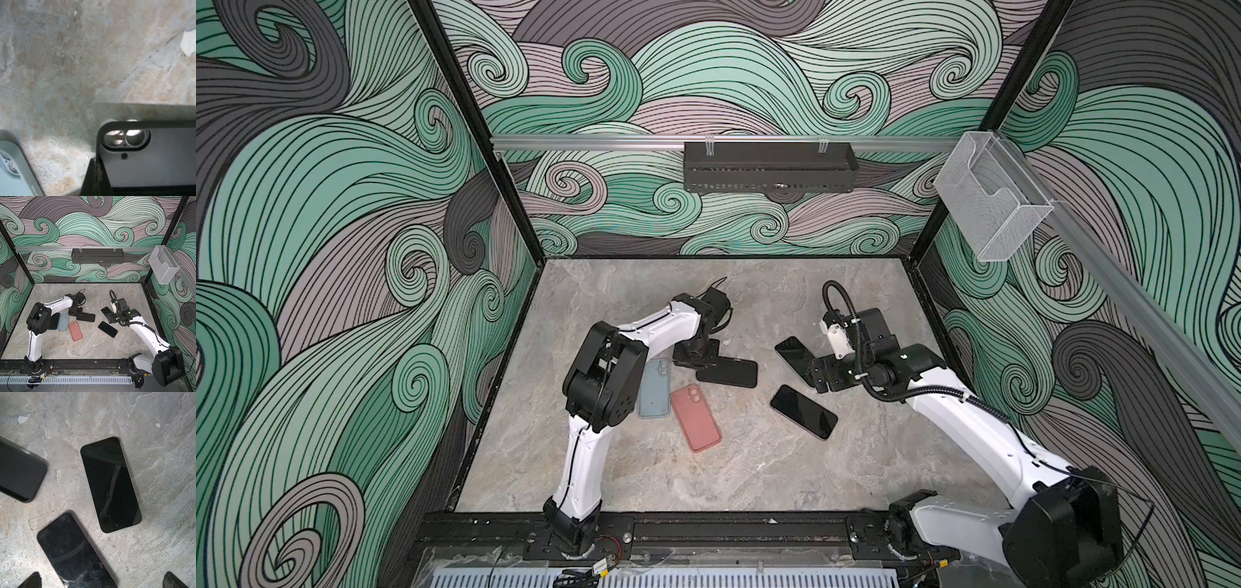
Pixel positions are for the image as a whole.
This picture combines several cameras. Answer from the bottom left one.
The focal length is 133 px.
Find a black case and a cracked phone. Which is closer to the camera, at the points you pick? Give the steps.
Black case: at (0, 465), depth ≈ 23.9 cm
Cracked phone: at (76, 563), depth ≈ 21.6 cm
Depths: 21.6 < 23.9
Closer to the camera: cracked phone
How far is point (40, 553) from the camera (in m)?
0.23
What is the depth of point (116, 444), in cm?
23.2
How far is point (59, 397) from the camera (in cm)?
24.7
